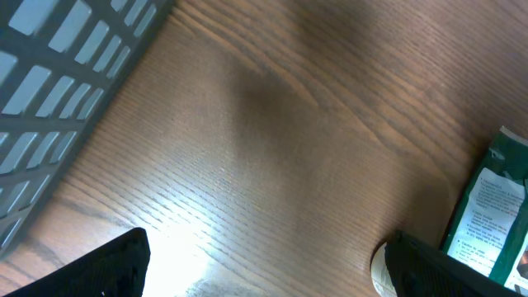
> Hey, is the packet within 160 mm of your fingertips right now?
no
